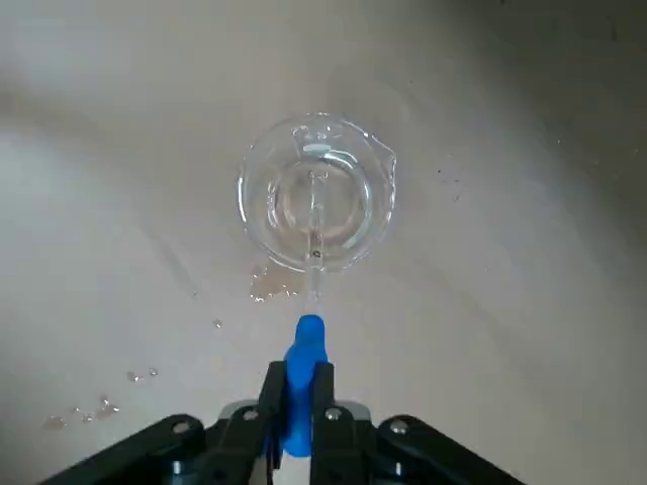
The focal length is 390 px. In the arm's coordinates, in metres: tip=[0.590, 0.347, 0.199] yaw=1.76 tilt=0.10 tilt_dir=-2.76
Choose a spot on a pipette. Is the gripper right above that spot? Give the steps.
Pipette: pixel (304, 348)
Going straight down, the gripper lands at: (320, 303)
Offset right in the picture: about 0.001 m
Offset up in the picture: about 0.014 m, ignoring height (the point only appears below the landing spot because of the viewpoint)
Picture right, in the arm's axes = (cos(yaw), sin(yaw)) = (cos(1.76), sin(1.76)) = (-0.188, 0.982)
Picture up, in the arm's axes = (-sin(yaw), cos(yaw)) = (-0.982, -0.188)
Move = offset right * picture right + offset up * picture up = 0.001 * (-0.188, 0.982) + 0.014 * (-0.982, -0.188) = (-0.014, -0.002) m
New position = tip + move = (0.590, 0.347) + (-0.014, -0.002) = (0.576, 0.345) m
Length of the move = sqrt((-0.014)^2 + (-0.002)^2) = 0.014 m
Lined up (within 0.02 m)? 0.014 < 0.02, so yes
